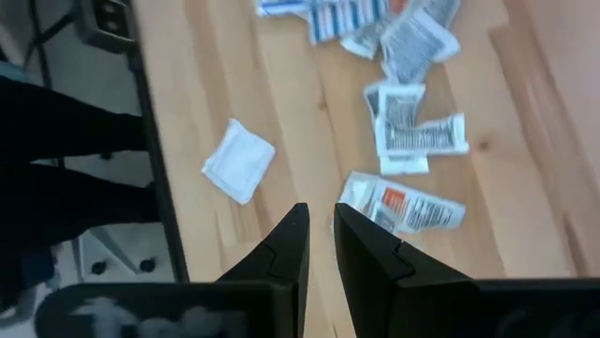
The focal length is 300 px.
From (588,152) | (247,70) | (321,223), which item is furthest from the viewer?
(247,70)

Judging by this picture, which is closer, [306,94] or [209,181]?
[306,94]

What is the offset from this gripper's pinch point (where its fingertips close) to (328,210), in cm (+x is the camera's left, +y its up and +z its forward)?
(-1.3, -1.6, 13.8)

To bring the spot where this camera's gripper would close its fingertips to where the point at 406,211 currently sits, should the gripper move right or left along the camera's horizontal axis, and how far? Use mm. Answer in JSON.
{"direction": "right", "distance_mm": 68}

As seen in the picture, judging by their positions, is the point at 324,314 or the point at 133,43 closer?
the point at 324,314

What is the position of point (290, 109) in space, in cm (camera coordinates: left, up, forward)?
(0.7, 4.9, 26.0)

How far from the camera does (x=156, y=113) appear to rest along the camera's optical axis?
12.72 inches

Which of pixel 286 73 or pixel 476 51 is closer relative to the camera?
pixel 476 51

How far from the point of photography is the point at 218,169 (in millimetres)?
288

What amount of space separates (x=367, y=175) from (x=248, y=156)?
0.350 ft

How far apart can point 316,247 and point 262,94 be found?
5.49 inches

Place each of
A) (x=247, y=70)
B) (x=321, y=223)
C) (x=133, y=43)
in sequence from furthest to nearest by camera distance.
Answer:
(x=133, y=43)
(x=247, y=70)
(x=321, y=223)

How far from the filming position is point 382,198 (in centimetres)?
22.9

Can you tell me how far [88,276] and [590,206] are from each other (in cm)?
207.3

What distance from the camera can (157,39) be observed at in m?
0.321

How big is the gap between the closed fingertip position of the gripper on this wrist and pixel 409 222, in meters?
0.133

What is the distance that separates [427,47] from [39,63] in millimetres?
2560

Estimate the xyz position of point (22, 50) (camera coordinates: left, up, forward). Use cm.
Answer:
(186.9, 79.1, 204.1)

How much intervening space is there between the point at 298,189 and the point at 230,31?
0.160 meters

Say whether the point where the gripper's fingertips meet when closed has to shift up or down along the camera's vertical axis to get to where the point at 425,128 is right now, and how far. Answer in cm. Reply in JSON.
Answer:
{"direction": "up", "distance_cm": 4.6}

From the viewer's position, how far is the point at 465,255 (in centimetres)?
20.7

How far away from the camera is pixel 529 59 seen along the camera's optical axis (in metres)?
0.190

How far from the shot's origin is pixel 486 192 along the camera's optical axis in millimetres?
202

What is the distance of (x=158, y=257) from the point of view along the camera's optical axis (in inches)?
58.36

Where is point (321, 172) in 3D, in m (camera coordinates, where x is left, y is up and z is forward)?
(-0.018, -0.004, 0.249)

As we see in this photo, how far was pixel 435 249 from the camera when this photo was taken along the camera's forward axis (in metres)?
0.215

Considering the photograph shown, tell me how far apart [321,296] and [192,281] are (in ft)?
0.453
